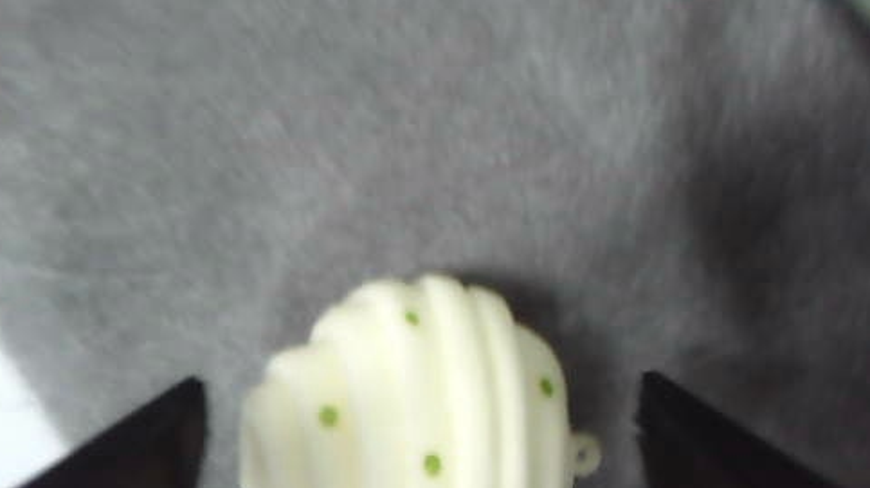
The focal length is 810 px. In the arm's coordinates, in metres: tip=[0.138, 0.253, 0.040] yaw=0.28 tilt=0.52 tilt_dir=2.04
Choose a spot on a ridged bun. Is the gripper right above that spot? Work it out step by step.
Ridged bun: pixel (416, 452)
Where the gripper would land: (426, 403)
Error right in the picture: about 0.000 m
Error up in the picture: about -0.005 m
Picture right, in the arm's axes = (cos(yaw), sin(yaw)) = (cos(0.28), sin(0.28)) = (0.961, 0.276)
Picture up, in the arm's axes = (-sin(yaw), cos(yaw)) = (-0.276, 0.961)
Move = error right * picture right + error up * picture up = 0.000 * (0.961, 0.276) + (-0.005) * (-0.276, 0.961) = (0.001, -0.005) m
New position = tip + move = (0.138, 0.253) + (0.001, -0.005) = (0.139, 0.248) m
Distance to move = sqrt(0.001^2 + (-0.005)^2) = 0.005 m
Lined up (within 0.02 m)? 0.005 < 0.02, so yes
